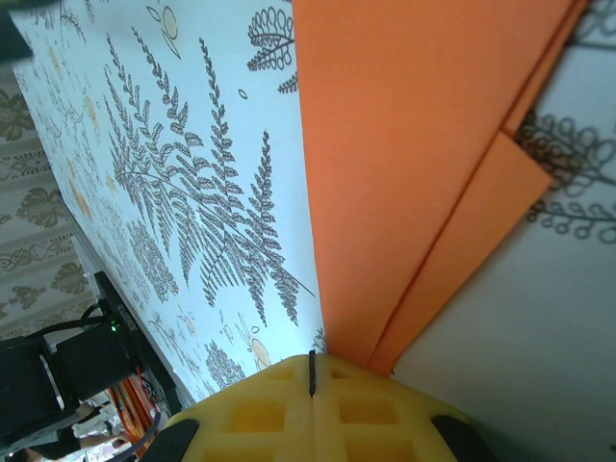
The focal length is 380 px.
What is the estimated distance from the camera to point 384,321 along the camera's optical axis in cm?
7.2

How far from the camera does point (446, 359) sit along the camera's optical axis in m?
0.062

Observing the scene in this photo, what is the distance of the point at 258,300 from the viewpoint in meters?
0.113

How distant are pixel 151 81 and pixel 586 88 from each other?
0.378 feet

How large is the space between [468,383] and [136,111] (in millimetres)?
136

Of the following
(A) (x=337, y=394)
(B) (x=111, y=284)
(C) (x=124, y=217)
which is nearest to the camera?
(A) (x=337, y=394)

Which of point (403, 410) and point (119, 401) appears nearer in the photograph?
point (403, 410)

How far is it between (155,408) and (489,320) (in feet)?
1.372

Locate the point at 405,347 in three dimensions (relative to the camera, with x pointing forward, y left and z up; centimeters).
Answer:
(7.0, -1.8, -2.2)

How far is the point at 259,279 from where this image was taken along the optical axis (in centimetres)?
10.6

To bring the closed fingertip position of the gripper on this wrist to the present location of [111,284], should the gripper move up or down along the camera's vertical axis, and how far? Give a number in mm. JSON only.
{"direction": "down", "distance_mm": 25}

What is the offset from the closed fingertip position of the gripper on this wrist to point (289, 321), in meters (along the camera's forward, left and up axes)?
(0.009, 0.007, 0.011)

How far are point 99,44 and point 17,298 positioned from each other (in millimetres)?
639

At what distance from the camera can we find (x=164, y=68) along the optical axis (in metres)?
0.105

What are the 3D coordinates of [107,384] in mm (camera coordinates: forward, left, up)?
(360, 197, -149)

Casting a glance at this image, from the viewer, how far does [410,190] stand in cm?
5.7

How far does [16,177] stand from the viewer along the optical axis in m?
0.535

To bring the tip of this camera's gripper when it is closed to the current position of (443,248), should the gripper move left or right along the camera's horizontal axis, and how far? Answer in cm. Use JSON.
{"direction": "right", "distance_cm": 1.9}

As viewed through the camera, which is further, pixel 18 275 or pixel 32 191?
pixel 18 275

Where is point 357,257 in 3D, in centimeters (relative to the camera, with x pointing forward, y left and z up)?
(7.1, -0.9, -0.5)

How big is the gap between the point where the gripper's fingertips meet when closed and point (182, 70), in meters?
0.085

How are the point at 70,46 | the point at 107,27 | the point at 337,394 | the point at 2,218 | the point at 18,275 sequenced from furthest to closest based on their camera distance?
1. the point at 18,275
2. the point at 2,218
3. the point at 70,46
4. the point at 107,27
5. the point at 337,394

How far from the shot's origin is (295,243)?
85 mm

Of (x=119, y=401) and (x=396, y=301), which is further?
(x=119, y=401)

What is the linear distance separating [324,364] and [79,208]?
401 millimetres

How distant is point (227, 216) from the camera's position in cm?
10.8
